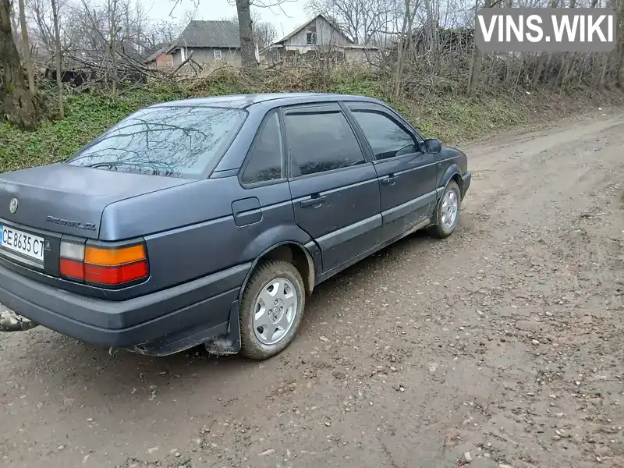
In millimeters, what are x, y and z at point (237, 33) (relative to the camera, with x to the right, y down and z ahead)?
(-7442, -19988, 48406)

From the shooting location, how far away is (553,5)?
1847 centimetres

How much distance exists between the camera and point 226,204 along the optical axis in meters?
2.85

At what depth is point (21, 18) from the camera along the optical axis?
9.27 meters

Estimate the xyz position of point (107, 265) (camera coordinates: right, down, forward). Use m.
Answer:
(-1.02, 0.16, 2.41)

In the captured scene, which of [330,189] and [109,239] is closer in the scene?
[109,239]

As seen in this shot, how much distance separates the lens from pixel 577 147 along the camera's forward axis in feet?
38.8

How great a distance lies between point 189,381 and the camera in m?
3.12

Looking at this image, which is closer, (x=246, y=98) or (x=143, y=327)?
(x=143, y=327)

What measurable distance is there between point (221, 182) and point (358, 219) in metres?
1.45

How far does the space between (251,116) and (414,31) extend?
14830 mm

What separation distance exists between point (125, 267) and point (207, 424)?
1007 millimetres

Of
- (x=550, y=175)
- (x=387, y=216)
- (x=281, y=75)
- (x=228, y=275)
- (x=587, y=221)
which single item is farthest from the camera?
(x=281, y=75)

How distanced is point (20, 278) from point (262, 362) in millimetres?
1581

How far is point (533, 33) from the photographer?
18.8 metres

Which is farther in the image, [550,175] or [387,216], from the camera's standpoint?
[550,175]

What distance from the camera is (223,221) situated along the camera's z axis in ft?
9.23

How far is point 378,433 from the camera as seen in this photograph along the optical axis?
2.59 metres

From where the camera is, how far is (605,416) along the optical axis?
8.59 feet

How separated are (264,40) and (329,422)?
127 feet

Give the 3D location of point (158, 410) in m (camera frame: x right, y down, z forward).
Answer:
(-0.90, 1.04, 2.86)

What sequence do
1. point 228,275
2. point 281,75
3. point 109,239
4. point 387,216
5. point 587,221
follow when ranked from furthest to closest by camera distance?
1. point 281,75
2. point 587,221
3. point 387,216
4. point 228,275
5. point 109,239

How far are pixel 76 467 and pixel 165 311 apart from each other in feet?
2.87
